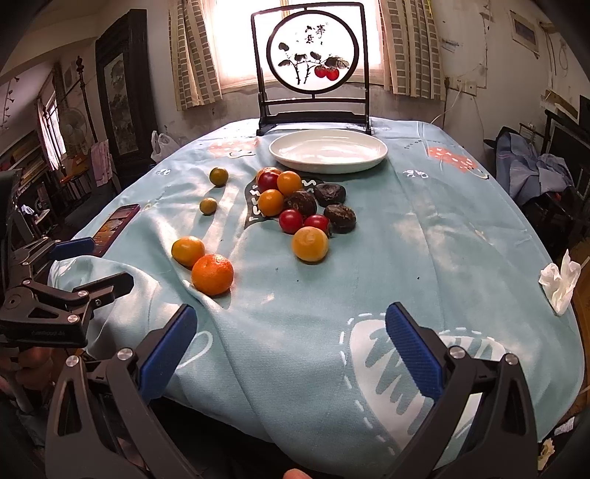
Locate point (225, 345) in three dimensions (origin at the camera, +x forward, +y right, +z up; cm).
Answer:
(14.8, -4.9, -7.7)

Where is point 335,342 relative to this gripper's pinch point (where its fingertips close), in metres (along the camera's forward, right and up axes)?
(0.026, 0.031, -0.039)

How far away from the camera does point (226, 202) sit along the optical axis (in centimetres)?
36.7

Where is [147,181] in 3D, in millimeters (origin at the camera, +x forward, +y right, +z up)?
(496, -381, 157)

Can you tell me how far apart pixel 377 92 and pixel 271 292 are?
1287 mm

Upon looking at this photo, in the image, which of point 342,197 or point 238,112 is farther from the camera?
point 238,112

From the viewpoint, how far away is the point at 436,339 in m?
0.072

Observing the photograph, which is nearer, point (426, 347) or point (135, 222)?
point (426, 347)

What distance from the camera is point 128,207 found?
0.403 meters

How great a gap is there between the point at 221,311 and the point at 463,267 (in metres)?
0.258

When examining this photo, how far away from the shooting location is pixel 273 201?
308 millimetres

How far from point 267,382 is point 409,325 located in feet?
0.327

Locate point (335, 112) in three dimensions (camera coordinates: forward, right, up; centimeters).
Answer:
(63.7, 13.8, 41.0)

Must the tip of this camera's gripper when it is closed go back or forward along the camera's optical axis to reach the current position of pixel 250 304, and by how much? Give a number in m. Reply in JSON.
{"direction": "forward", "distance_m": 0.079}

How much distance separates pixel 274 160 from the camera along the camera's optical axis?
1.558ft

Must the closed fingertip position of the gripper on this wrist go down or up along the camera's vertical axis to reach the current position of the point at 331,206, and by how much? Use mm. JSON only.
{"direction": "up", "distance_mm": 80}

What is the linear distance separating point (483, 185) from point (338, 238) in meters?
0.362

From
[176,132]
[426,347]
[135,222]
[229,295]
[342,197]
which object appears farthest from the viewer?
[176,132]

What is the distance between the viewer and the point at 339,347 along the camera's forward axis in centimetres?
15.0

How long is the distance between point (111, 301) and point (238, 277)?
0.139 m

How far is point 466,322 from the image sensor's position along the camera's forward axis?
16.0 cm

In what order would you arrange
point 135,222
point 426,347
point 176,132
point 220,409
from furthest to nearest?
point 176,132
point 135,222
point 220,409
point 426,347

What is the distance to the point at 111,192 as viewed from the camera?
1568 millimetres

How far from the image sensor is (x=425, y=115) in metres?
0.997

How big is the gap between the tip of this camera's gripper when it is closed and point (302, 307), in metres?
0.073

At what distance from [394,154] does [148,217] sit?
0.521 meters

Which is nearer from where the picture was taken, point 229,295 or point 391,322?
point 391,322
